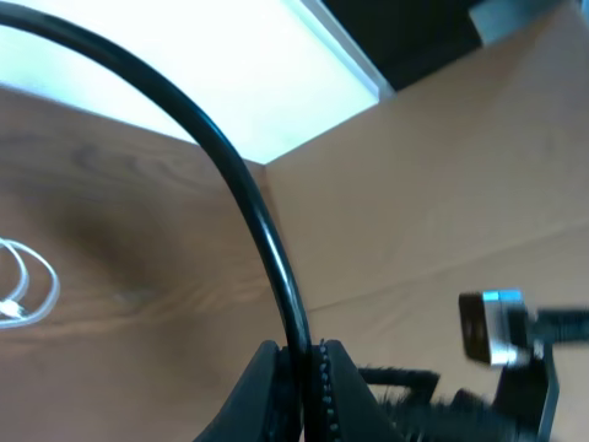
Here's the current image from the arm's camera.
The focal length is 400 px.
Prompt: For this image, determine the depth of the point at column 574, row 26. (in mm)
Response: about 744 mm

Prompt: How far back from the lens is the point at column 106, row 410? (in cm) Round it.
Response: about 50 cm

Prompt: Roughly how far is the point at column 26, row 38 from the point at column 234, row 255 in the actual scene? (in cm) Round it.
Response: about 51 cm

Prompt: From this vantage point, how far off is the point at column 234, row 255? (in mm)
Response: about 844 mm

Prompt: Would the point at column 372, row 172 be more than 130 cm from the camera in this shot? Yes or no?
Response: no

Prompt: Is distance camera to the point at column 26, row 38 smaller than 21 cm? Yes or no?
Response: no

